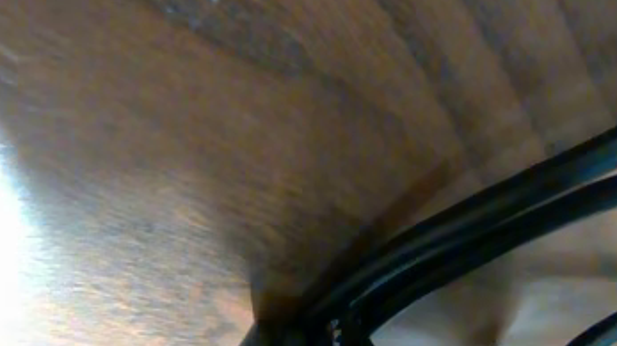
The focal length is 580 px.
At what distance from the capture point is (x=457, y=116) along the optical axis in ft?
0.231

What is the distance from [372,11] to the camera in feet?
0.187

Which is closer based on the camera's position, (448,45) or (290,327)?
(448,45)

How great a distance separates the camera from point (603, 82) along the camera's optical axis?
7.2cm

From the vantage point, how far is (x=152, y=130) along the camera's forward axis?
0.202 ft

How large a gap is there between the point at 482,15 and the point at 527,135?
0.87 inches

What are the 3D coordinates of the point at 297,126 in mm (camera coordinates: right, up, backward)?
(-1, 5, -66)

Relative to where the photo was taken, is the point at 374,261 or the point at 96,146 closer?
the point at 96,146

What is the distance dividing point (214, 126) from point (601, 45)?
4.6 cm

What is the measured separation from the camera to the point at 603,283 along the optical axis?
0.109m

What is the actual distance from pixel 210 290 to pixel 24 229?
0.028m

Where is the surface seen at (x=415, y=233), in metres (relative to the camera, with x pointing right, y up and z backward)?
(0.015, -0.009, -0.084)

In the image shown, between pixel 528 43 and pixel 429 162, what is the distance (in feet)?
0.064

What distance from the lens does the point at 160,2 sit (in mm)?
51

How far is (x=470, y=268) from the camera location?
89 millimetres

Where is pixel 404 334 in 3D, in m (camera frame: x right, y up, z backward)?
(0.017, -0.029, -0.104)

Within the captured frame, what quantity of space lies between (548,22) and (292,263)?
4.7cm

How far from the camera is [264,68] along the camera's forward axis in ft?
0.193

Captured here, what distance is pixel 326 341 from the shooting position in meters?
0.087
